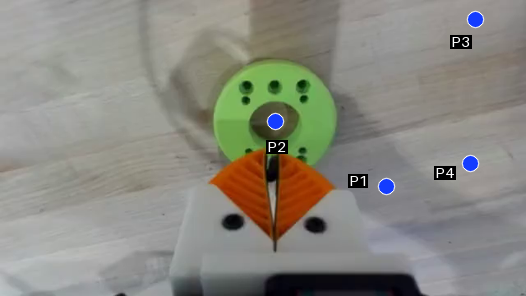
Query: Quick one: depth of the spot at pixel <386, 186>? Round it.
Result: Approximately 26 cm.
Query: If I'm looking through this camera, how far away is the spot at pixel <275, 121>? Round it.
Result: Approximately 23 cm.
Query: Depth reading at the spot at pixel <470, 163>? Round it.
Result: Approximately 26 cm.
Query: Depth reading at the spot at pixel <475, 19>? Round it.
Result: Approximately 21 cm.
